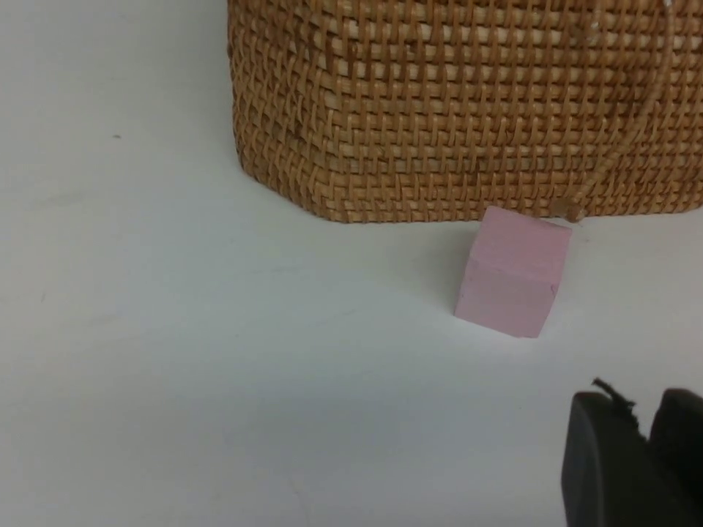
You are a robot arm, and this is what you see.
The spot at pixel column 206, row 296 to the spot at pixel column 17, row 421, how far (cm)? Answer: My estimate is 7.9 cm.
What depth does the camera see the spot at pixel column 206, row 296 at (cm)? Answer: Roughly 26.8 cm.
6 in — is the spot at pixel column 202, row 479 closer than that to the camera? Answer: No
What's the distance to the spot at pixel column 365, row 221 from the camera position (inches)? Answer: I'd estimate 11.9 in.
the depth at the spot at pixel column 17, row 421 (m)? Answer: 0.224 m, roughly.
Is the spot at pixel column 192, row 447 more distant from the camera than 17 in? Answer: No
